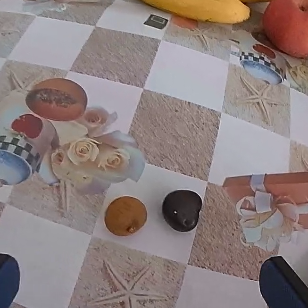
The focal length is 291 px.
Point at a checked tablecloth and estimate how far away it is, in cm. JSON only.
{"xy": [180, 85], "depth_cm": 23.4}
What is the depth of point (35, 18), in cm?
25.9
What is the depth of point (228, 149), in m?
0.216
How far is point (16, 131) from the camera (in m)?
0.212
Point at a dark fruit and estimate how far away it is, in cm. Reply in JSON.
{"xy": [182, 210], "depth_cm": 17.8}
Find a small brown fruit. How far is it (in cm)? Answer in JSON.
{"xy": [125, 215], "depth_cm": 17.1}
